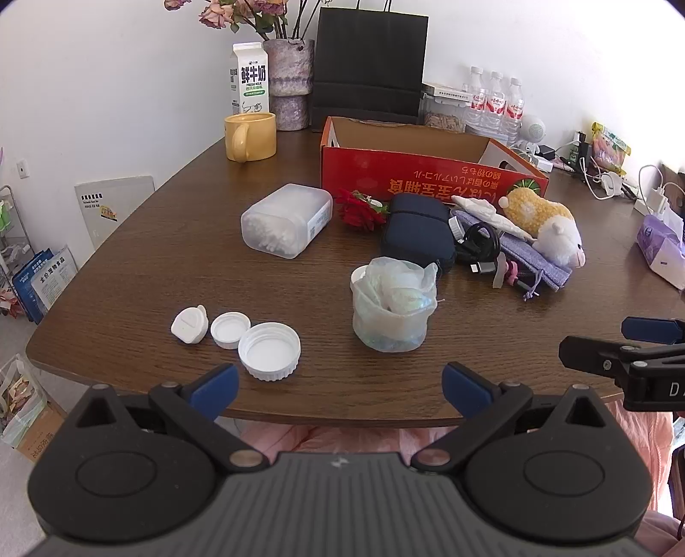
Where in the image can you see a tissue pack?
[662, 248]

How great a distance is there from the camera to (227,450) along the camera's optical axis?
6.1cm

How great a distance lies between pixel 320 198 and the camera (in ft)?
1.062

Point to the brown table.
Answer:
(171,266)

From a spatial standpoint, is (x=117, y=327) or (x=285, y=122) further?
(x=285, y=122)

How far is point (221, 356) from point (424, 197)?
0.290 m

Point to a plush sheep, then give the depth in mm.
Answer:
(543, 223), 317 mm

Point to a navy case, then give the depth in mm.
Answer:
(418,232), 301 mm

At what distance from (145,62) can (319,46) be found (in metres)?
0.561

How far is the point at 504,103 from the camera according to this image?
68.4 cm

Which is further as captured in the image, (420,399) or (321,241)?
(321,241)

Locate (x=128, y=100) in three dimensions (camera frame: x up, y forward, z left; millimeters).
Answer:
(593, 726, 681)

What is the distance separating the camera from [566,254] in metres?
0.284

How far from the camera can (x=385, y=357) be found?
0.726 ft

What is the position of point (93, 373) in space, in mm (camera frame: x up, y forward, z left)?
(-67, 185, 190)

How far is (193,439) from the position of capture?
64mm

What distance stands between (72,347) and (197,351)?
126mm

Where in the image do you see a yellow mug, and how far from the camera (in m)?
[250,136], 0.495 m

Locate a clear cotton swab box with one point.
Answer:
[284, 220]

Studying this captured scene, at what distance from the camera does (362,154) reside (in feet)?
1.207

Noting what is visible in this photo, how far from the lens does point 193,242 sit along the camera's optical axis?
1.057ft

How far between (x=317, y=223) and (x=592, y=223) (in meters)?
0.526

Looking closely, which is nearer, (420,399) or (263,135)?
(420,399)
